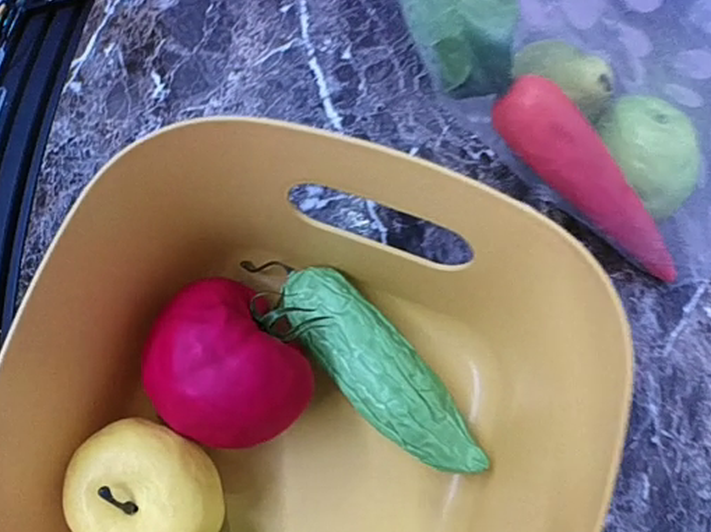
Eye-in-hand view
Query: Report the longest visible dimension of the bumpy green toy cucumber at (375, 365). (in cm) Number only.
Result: 13.0
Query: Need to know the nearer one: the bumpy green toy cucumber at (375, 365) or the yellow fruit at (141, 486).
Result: yellow fruit
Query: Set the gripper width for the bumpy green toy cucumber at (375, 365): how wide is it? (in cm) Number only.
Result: 3.9
